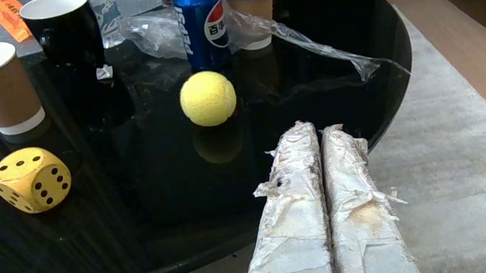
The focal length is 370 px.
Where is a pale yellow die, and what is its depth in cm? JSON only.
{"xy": [32, 179], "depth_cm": 35.5}
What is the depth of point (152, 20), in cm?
57.7
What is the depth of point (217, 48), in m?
0.539
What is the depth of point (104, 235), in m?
0.359
